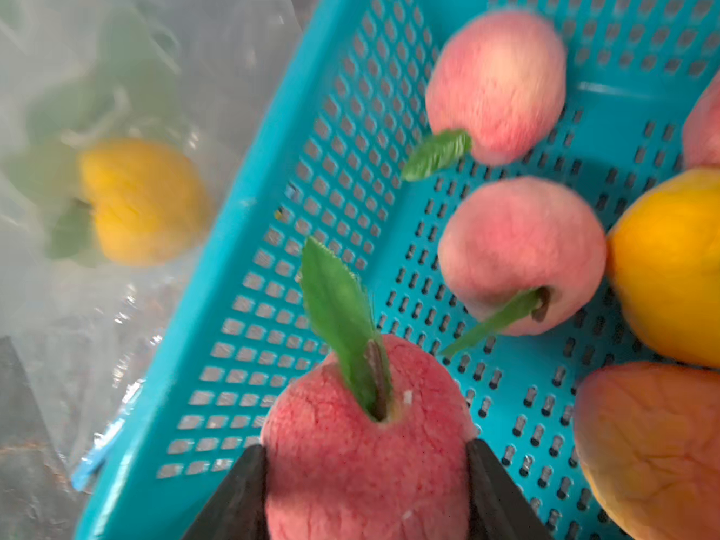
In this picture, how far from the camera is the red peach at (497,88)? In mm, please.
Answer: About 174 millimetres.
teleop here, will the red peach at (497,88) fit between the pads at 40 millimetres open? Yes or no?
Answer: No.
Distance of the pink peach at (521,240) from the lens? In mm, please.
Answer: About 146 millimetres.
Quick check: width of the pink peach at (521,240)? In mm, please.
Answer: About 65 millimetres.
